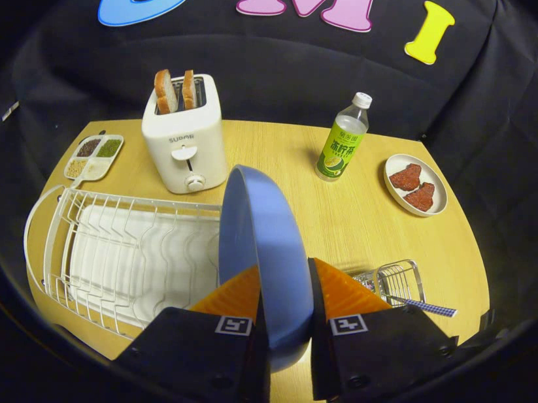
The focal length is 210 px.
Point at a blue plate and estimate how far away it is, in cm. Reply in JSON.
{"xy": [261, 240], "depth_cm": 9.9}
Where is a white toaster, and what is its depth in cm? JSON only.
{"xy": [184, 142], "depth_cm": 25.1}
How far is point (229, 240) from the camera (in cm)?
22.3
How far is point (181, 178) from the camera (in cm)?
30.2
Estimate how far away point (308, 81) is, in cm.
52.7
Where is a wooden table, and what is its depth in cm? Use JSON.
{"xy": [353, 220], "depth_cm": 38.1}
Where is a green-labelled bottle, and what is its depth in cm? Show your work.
Pixel: (341, 140)
Endpoints: (330, 129), (360, 144)
Apparent size = √((360 − 330)² + (144 − 129)²) = 34 px
True size ≈ 5.8 cm
Distance from the camera = focal length × true size / apparent size = 210 × 5.8 / 34 = 35.8 cm
